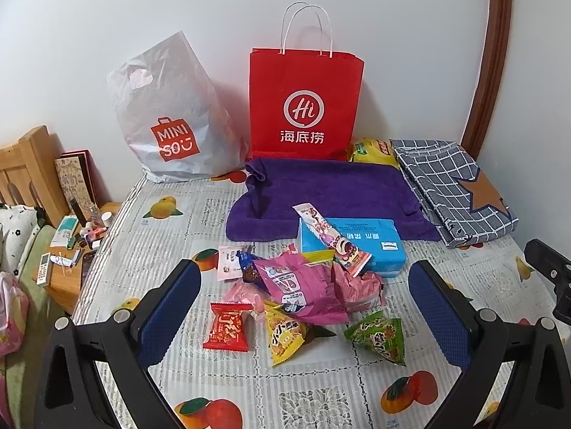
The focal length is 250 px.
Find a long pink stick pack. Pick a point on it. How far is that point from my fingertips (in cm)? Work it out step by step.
Where the fingertips would meet: pixel (304, 255), depth ≈ 13.1 cm
Long pink stick pack: pixel (334, 239), depth ≈ 32.4 cm
Forward = object depth - fingertip depth = 32.4 - 13.1 = 19.3 cm
Right of the fingertips ≈ 3.8 cm
Down from the fingertips ≈ 3.0 cm
Distance = √(forward² + right² + down²) = √(19.3² + 3.8² + 3.0²) = 19.9 cm
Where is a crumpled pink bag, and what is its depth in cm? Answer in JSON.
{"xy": [305, 286], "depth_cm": 25.4}
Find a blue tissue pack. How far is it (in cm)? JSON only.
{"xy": [362, 245], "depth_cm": 34.5}
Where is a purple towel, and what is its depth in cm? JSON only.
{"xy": [329, 192], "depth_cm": 53.3}
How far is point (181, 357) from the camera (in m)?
0.233
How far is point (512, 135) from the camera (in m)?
0.544
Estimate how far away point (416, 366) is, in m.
0.247
